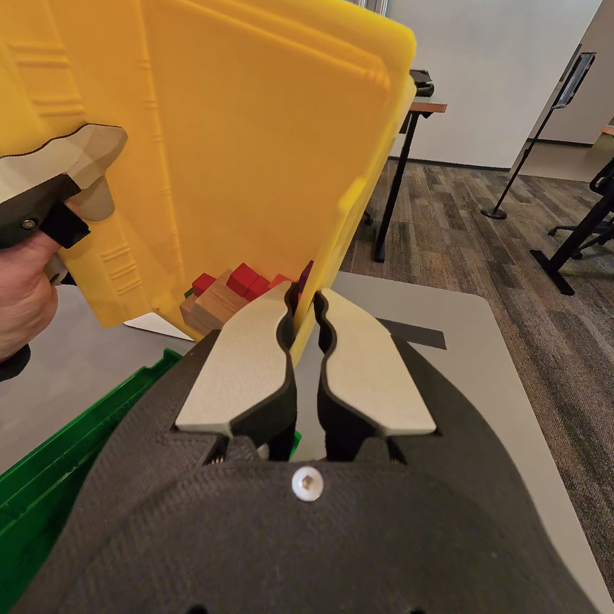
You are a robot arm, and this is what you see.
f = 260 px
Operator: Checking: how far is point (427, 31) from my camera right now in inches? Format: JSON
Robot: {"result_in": 120.5}
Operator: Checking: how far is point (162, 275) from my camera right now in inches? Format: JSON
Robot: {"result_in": 10.8}
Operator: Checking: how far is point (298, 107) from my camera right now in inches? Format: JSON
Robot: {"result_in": 5.9}
